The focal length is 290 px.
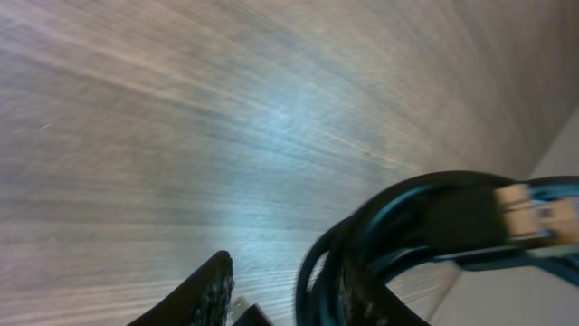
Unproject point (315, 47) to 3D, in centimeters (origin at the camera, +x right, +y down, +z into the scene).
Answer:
(1.6, -7.5, 19.0)

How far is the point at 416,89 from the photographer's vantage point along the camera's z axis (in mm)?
274

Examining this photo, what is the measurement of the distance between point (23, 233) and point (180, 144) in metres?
0.085

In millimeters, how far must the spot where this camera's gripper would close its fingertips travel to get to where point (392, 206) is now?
43

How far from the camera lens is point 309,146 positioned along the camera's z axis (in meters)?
0.227

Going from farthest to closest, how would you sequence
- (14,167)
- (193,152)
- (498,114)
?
(498,114), (193,152), (14,167)

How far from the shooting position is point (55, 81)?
123mm

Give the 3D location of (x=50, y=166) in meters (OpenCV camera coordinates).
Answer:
(-0.112, 0.001, 0.136)

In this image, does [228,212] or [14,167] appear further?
[228,212]

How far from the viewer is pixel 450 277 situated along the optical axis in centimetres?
70.5

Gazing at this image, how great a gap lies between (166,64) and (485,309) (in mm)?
886

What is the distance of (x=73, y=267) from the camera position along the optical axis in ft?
0.538

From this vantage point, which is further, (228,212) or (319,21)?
(228,212)

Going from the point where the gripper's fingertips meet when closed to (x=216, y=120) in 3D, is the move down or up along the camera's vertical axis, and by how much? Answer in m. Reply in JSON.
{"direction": "up", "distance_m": 0.059}

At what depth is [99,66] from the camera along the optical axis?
0.129m

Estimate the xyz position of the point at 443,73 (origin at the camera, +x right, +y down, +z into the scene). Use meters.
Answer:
(0.151, -0.089, 0.287)

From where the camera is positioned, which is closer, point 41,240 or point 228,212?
point 41,240

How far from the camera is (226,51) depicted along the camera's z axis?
0.159 meters

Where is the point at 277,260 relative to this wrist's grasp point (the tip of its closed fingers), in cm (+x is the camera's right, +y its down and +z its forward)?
(-1.1, 5.5, 17.5)

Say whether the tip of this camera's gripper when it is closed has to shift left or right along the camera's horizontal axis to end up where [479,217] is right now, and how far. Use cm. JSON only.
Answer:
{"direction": "right", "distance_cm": 5.9}

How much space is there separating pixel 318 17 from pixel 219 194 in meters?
0.130

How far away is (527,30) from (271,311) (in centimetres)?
44.0

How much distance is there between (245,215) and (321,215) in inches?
3.32

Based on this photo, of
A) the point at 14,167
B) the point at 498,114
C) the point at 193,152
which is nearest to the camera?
the point at 14,167

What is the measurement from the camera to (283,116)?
0.655ft

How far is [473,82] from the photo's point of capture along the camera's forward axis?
0.329 m

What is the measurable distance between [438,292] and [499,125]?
46.1 centimetres
